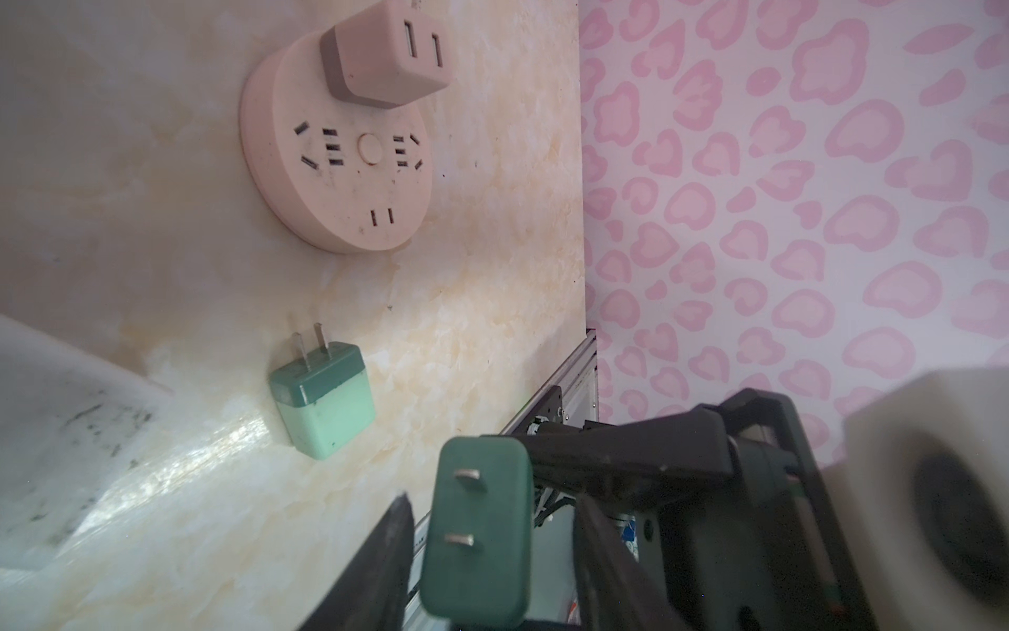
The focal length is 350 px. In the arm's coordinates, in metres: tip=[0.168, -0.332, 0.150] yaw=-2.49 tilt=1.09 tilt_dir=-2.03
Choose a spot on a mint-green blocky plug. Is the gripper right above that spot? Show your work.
Mint-green blocky plug: pixel (320, 388)
Where the gripper would land: (235, 421)
Offset right in the picture ~ 0.025 m
Offset up in the picture ~ 0.012 m
Picture right, in the arm's axes = (cos(yaw), sin(yaw)) = (cos(-2.49), sin(-2.49)) = (-0.795, -0.606)
Picture up, in the arm's axes = (-sin(yaw), cos(yaw)) = (0.606, -0.795)
Move = offset right * picture right + offset up * picture up = 0.025 * (-0.795, -0.606) + 0.012 * (0.606, -0.795) = (-0.013, -0.025) m
New position = tip + move = (0.168, -0.332) + (-0.013, -0.025) = (0.155, -0.357) m
Distance to move = sqrt((-0.013)**2 + (-0.025)**2) = 0.028 m
Lined up (within 0.02 m)? 0.028 >= 0.02, so no
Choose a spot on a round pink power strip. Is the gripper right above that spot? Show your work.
Round pink power strip: pixel (338, 159)
Where the gripper would land: (235, 421)
Offset right in the picture ~ 0.036 m
Offset up in the picture ~ 0.118 m
Picture right, in the arm's axes = (cos(yaw), sin(yaw)) = (cos(-2.49), sin(-2.49)) = (-0.795, -0.606)
Picture up, in the arm's axes = (-sin(yaw), cos(yaw)) = (0.606, -0.795)
Move = offset right * picture right + offset up * picture up = 0.036 * (-0.795, -0.606) + 0.118 * (0.606, -0.795) = (0.043, -0.116) m
New position = tip + move = (0.168, -0.332) + (0.043, -0.116) = (0.211, -0.448) m
Distance to move = sqrt(0.043**2 + (-0.116)**2) = 0.124 m
Lined up (within 0.02 m)? 0.124 >= 0.02, so no
